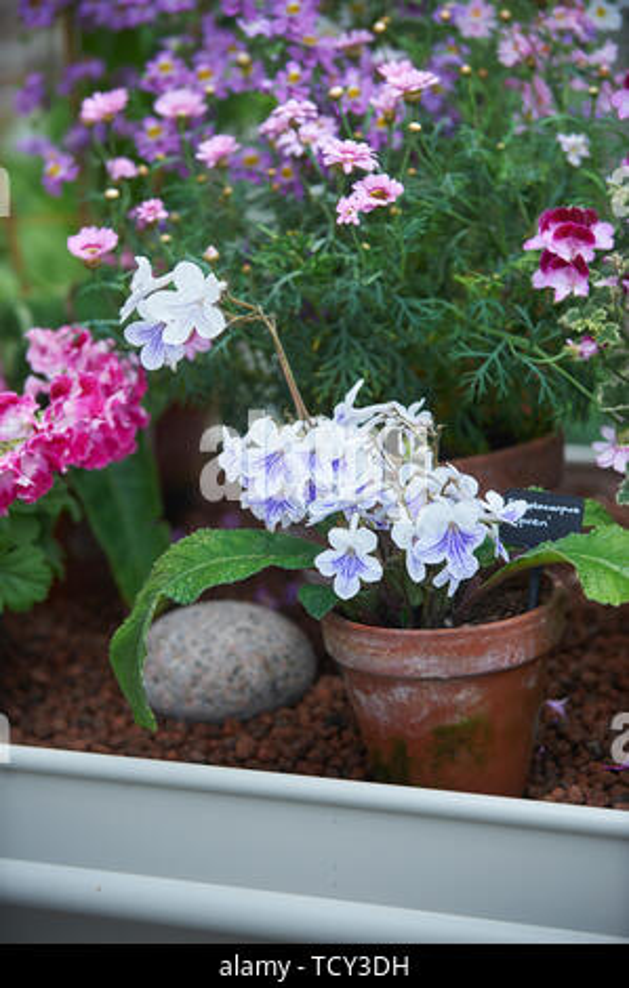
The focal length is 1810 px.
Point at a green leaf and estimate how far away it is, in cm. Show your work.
Location: (188, 585)
Endpoints: (112, 665), (278, 532)
Span in pixels = √((278 - 112)² + (665 - 532)²) = 213 px
Actual span ≈ 11.2 cm
Depth = focal length × actual span / span in pixels = 1810 × 11.2 / 213 = 95.2 cm
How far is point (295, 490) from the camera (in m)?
0.918
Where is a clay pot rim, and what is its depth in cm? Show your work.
Location: (461, 627)
Endpoints: (325, 621), (564, 598)
Span in pixels = √((564 - 325)² + (621 - 598)²) = 240 px
Actual span ≈ 12.7 cm
Depth = focal length × actual span / span in pixels = 1810 × 12.7 / 240 = 95.8 cm
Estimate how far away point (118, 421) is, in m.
1.092
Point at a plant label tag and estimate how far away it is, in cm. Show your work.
Location: (543, 518)
Endpoints: (501, 528), (581, 507)
Span in pixels = √((581 - 501)² + (528 - 507)²) = 83 px
Actual span ≈ 4.4 cm
Depth = focal length × actual span / span in pixels = 1810 × 4.4 / 83 = 96.0 cm
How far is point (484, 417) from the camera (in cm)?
116.7
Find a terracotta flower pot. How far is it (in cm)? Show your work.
Location: (449, 696)
Endpoints: (350, 698), (541, 696)
Span in pixels = √((541 - 350)² + (698 - 696)²) = 191 px
Actual span ≈ 10.3 cm
Depth = focal length × actual span / span in pixels = 1810 × 10.3 / 191 = 97.6 cm
